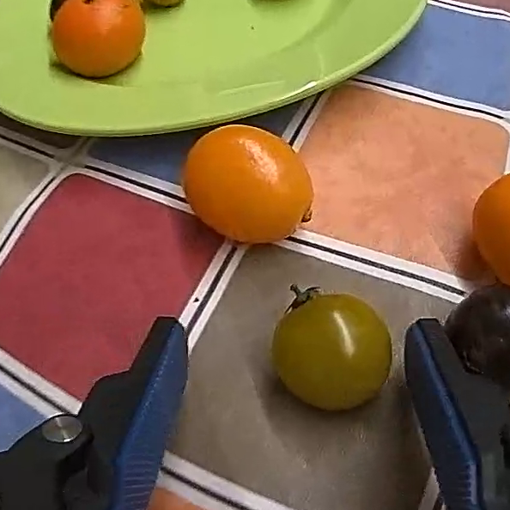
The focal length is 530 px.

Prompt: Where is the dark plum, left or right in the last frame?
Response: right

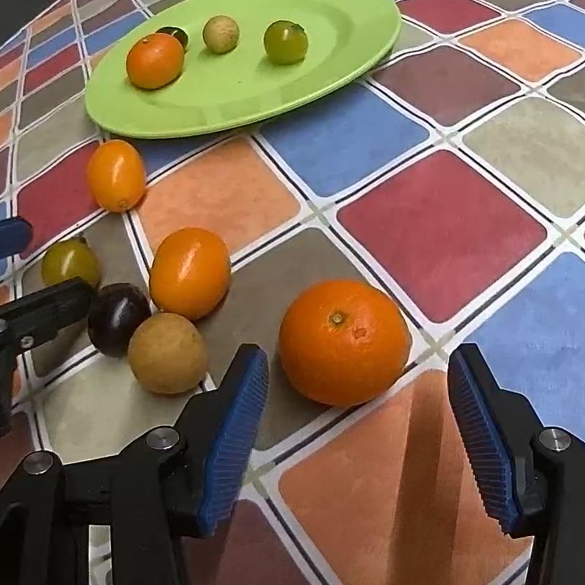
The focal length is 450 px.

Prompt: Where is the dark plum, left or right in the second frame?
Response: left

